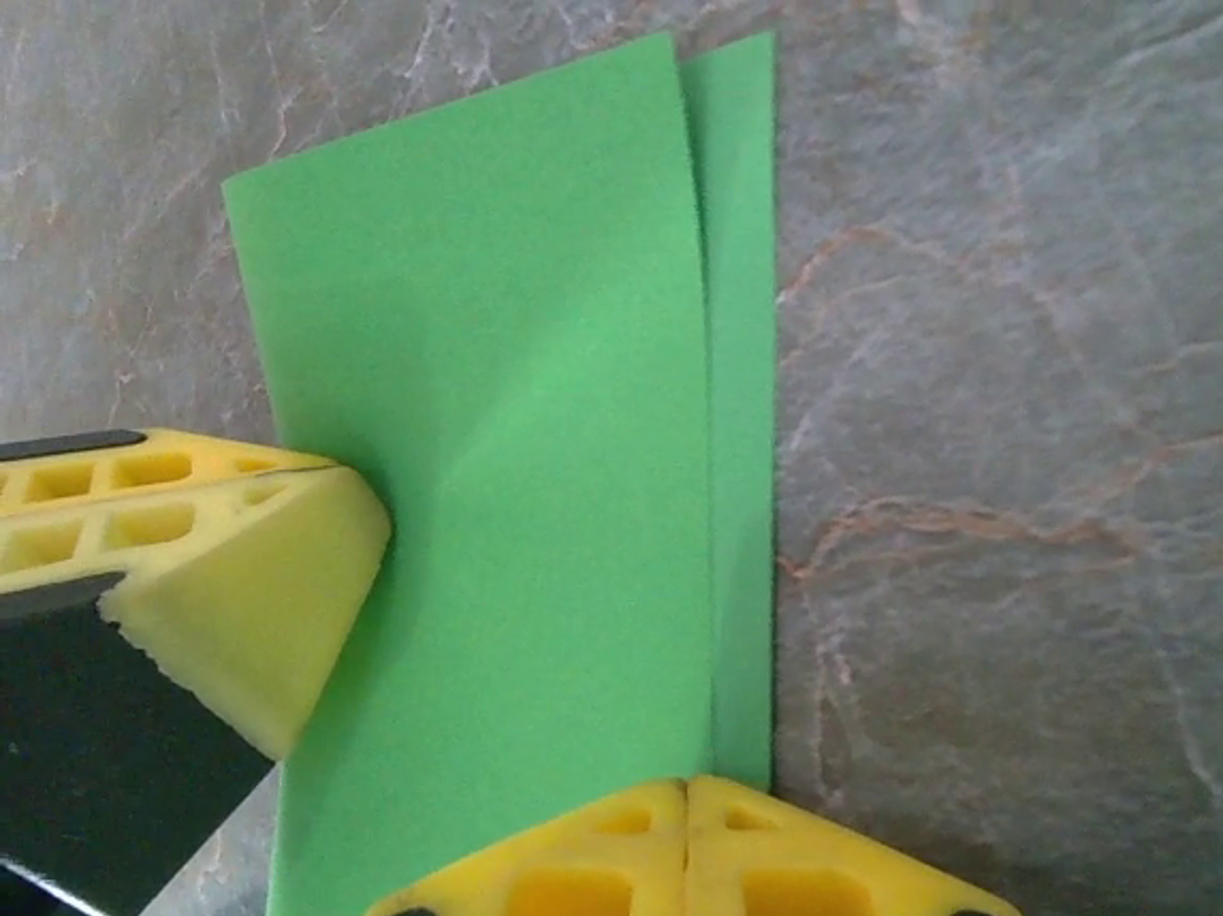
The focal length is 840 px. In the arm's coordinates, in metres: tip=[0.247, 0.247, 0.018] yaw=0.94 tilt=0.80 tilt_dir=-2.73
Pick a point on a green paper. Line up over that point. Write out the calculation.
Green paper: at (728, 84)
Where the gripper would land: (712, 810)
Error right in the image ≈ 0.004 m
Error up in the image ≈ 0.080 m
Image right, in the arm's axes = (cos(yaw), sin(yaw)) = (cos(0.94), sin(0.94)) = (0.590, 0.808)
Image up, in the arm's axes = (-sin(yaw), cos(yaw)) = (-0.808, 0.590)
Move = error right × image right + error up × image up = 0.004 × (0.590, 0.808) + 0.080 × (-0.808, 0.590) = (-0.062, 0.050) m
New position = tip + move = (0.247, 0.247) + (-0.062, 0.050) = (0.185, 0.297) m
Distance to move = √((-0.062)² + 0.050²) = 0.080 m
Lined up already (within 0.02 m)? 0.080 ≥ 0.02, so no
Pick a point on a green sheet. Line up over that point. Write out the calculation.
Green sheet: at (472, 272)
Where the gripper would land: (712, 810)
Error right in the image ≈ -0.039 m
Error up in the image ≈ 0.066 m
Image right, in the arm's axes = (cos(yaw), sin(yaw)) = (cos(0.94), sin(0.94)) = (0.590, 0.808)
Image up, in the arm's axes = (-sin(yaw), cos(yaw)) = (-0.808, 0.590)
Move = error right × image right + error up × image up = -0.039 × (0.590, 0.808) + 0.066 × (-0.808, 0.590) = (-0.076, 0.007) m
New position = tip + move = (0.247, 0.247) + (-0.076, 0.007) = (0.171, 0.254) m
Distance to move = √((-0.076)² + 0.007²) = 0.076 m
Lined up already (within 0.02 m)? 0.076 ≥ 0.02, so no
